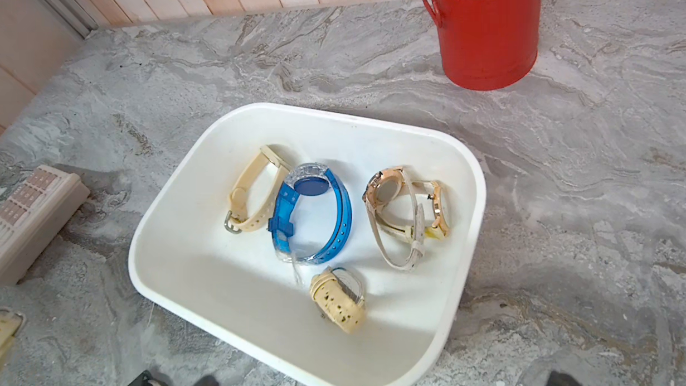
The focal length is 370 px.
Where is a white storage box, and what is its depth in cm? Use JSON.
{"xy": [214, 275], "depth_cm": 31.9}
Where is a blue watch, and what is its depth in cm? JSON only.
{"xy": [311, 178], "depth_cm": 31.7}
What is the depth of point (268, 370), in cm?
27.9
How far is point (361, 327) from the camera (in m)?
0.27
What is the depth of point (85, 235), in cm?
40.5
